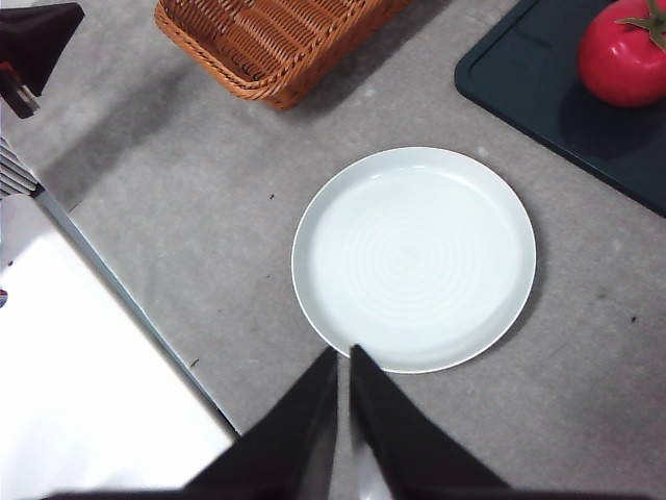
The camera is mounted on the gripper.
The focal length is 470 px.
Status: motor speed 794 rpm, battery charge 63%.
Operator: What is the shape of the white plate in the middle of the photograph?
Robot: It is round.
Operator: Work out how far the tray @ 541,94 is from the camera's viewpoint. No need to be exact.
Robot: ~400 millimetres
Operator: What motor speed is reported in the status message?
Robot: 794 rpm
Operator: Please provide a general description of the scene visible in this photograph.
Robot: An empty white plate rests on a grey surface, with part of a brown woven basket above it and a red tomato on a dark tray at the upper right. A white object with a grey edge extends along the lower left. Dark, blurred gripper fingers are visible at the bottom of the view, and another dark object appears at the upper left.
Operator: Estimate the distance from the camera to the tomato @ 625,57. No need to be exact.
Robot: ~332 millimetres
